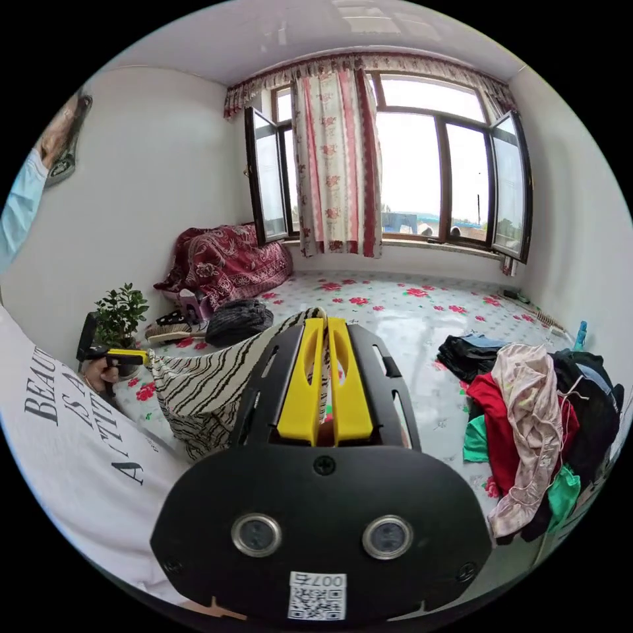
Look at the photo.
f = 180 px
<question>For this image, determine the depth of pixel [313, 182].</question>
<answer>1.69 meters</answer>
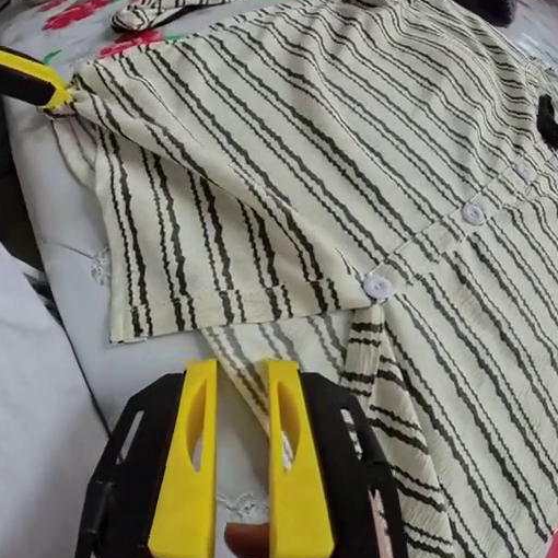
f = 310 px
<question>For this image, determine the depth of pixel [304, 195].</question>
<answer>0.21 meters</answer>
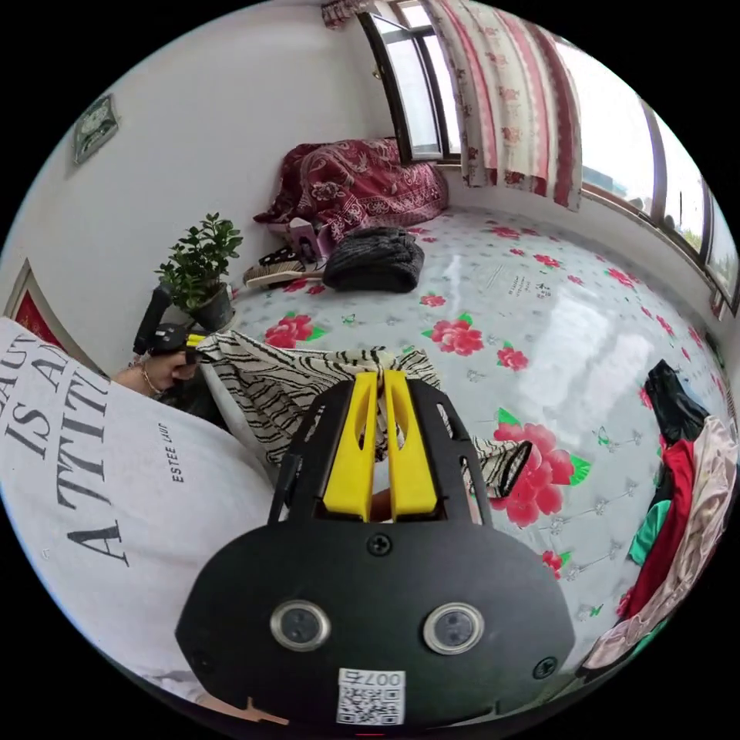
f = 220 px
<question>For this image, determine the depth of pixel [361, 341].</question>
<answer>0.70 meters</answer>
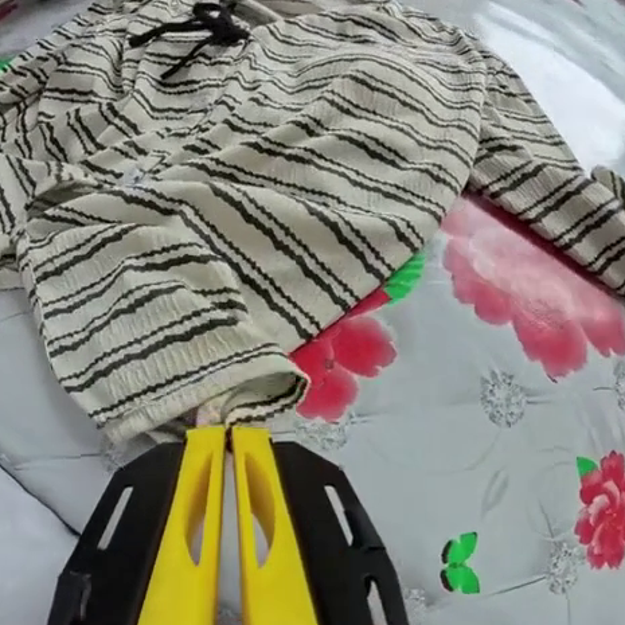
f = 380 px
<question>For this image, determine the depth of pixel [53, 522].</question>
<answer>0.18 meters</answer>
